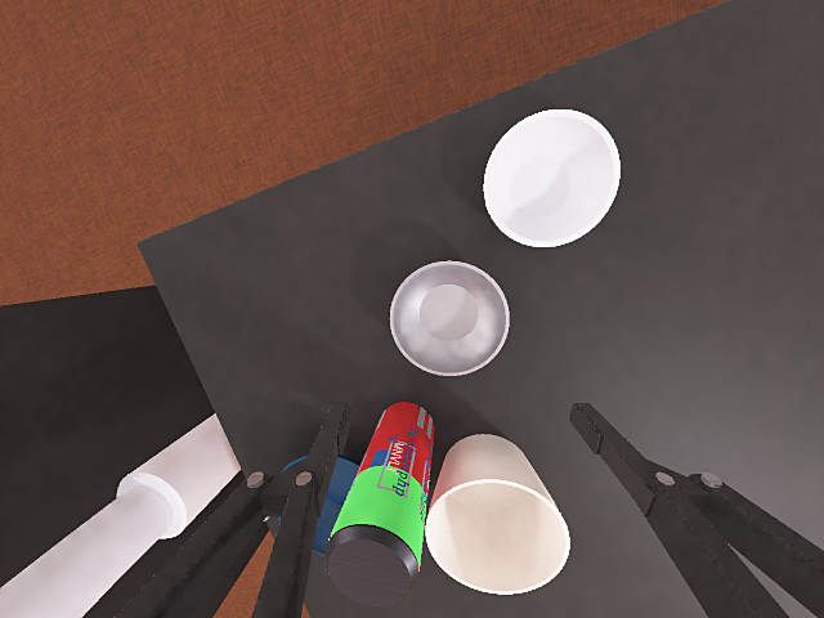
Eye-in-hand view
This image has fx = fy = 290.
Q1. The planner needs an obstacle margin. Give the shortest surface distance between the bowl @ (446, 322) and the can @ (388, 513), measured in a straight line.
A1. 4.7 cm.

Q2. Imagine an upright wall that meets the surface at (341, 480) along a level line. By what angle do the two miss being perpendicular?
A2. 0°.

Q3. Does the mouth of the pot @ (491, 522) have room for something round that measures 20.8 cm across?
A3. Nope.

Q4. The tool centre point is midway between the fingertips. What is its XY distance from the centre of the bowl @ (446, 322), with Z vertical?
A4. 1.9 cm.

